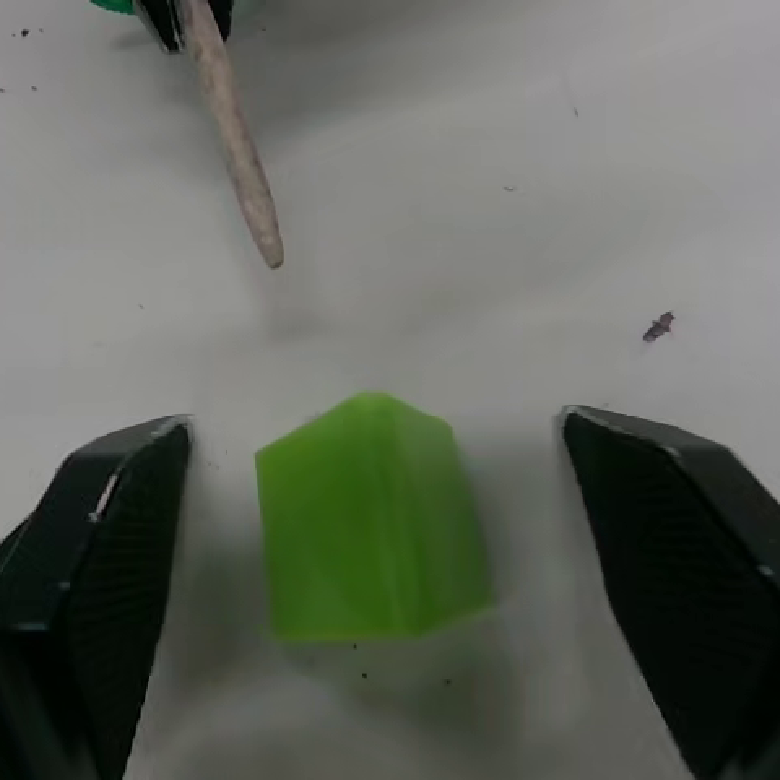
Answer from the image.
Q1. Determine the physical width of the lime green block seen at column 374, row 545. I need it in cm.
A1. approx. 3.2 centimetres

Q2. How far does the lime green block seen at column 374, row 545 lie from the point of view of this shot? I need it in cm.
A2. approx. 7.6 centimetres

